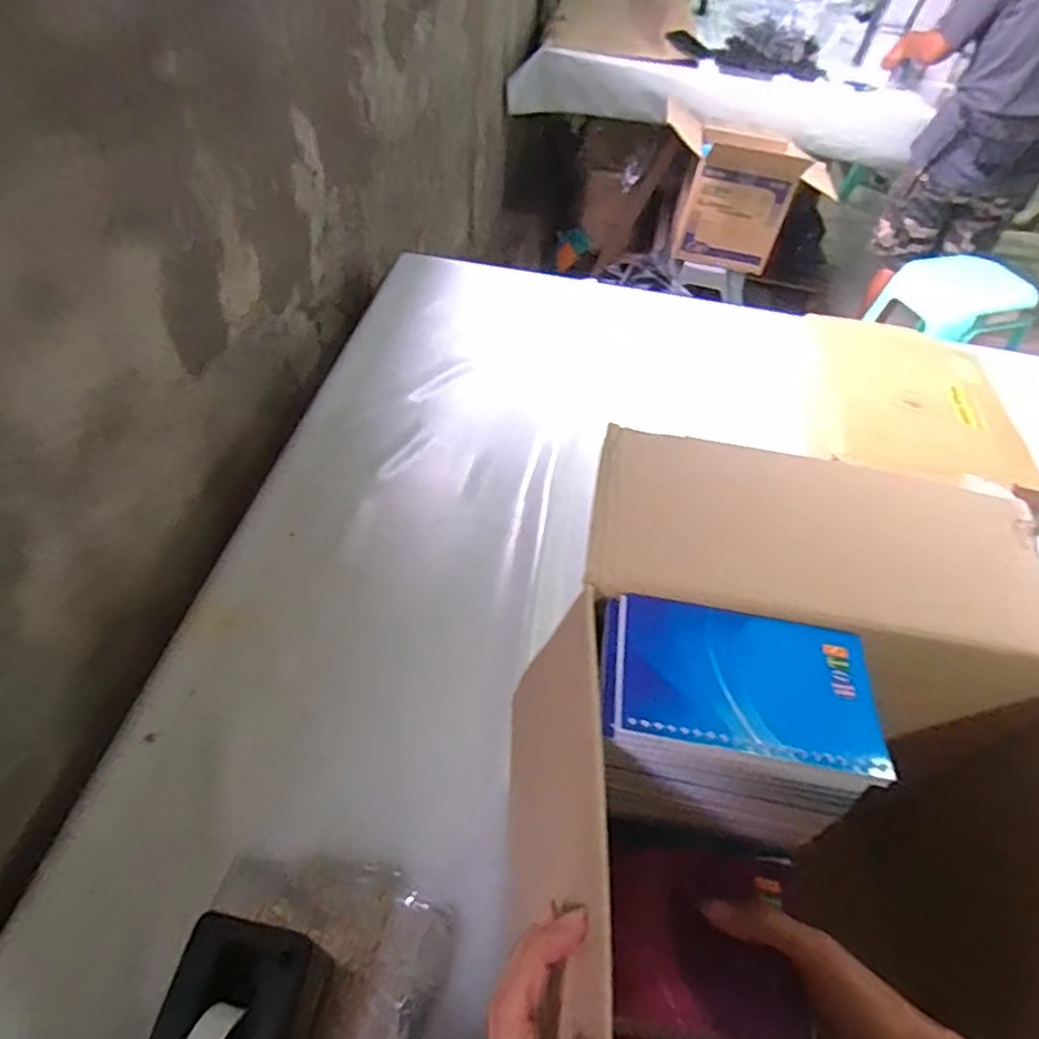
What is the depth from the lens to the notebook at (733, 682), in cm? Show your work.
Opposite edges: (606, 662), (879, 718)
Real size across the view: about 14.2 cm
Size in pixels = sqrt((879 - 606)^2 + (718 - 662)^2) = 279 px
Focal length: about 650 px
Distance = focal length * real size / size in pixels = 650 * 14.2 / 279 = 33.1 cm
